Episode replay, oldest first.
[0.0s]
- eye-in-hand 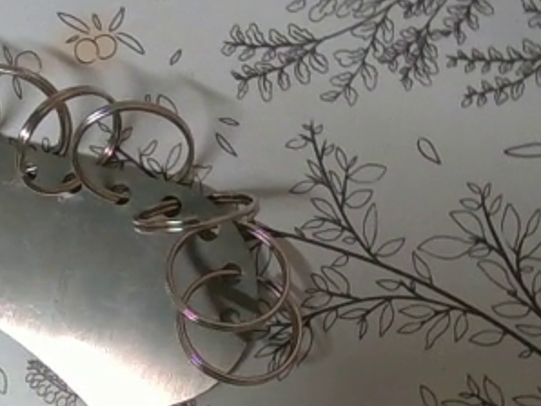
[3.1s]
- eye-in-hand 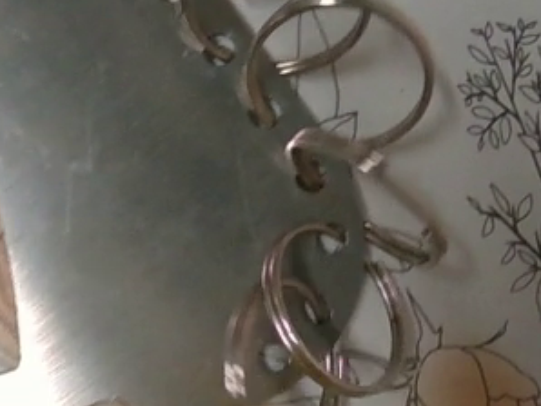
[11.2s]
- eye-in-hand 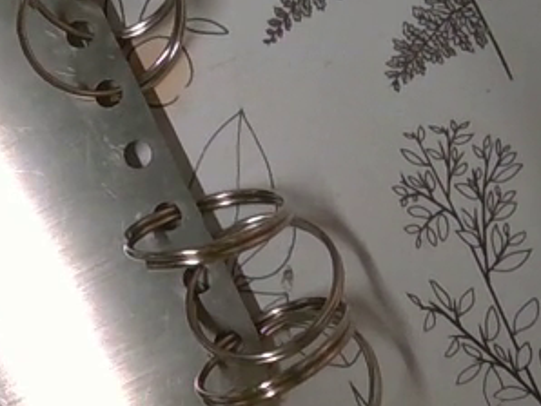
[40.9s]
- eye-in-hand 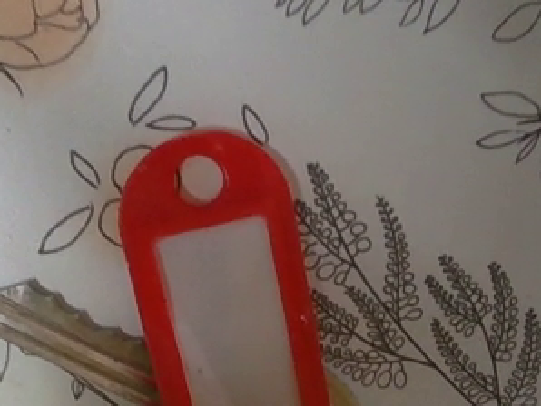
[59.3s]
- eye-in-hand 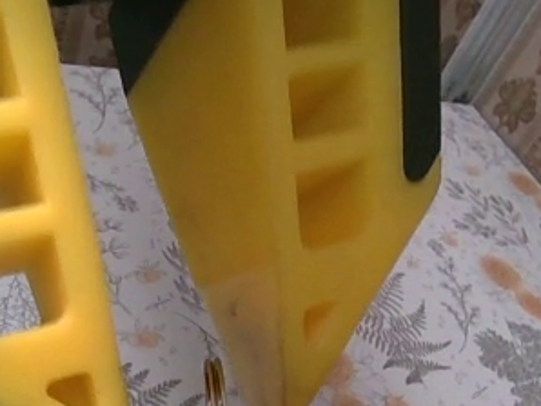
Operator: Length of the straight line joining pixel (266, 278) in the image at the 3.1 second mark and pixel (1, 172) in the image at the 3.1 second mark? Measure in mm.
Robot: Best guess: 38 mm.
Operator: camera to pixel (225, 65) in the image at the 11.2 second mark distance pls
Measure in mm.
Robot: Roughly 106 mm.
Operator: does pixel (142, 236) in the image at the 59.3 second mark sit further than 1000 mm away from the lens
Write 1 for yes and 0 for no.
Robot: 0
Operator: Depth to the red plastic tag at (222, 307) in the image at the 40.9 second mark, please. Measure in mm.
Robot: It's roughly 93 mm from the lens.
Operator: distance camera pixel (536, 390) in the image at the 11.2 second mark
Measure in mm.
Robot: Estimated at 100 mm.
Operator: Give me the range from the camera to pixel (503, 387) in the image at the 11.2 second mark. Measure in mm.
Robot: About 100 mm.
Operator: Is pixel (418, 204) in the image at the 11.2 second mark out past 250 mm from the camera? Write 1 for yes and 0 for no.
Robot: 0
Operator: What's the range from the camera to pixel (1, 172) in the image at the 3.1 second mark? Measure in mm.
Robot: That's 91 mm.
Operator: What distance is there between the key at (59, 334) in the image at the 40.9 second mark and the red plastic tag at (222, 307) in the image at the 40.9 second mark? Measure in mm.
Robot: About 22 mm apart.
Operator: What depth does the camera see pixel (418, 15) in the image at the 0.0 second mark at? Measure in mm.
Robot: Looks like 136 mm.
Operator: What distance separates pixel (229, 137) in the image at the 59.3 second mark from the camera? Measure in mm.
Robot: The camera is 93 mm from pixel (229, 137) in the image at the 59.3 second mark.
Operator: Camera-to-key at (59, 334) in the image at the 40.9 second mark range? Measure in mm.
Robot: The depth is 91 mm.
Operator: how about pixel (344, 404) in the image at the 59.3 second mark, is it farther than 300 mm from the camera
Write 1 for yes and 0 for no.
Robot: 1
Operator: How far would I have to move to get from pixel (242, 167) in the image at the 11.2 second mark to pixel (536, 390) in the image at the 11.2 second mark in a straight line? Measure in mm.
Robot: 52 mm
